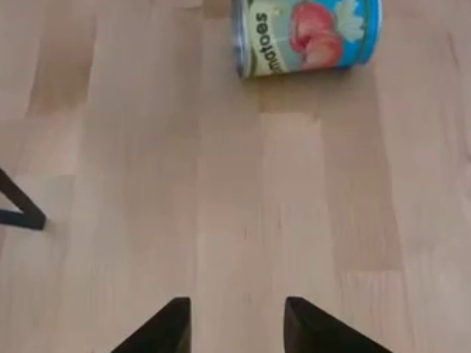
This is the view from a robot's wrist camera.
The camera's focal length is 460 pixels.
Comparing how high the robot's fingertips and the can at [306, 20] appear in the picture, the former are lower.
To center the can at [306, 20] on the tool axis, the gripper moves 7 cm to the right and 9 cm up.
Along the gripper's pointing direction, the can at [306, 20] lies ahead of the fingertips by 26 cm.
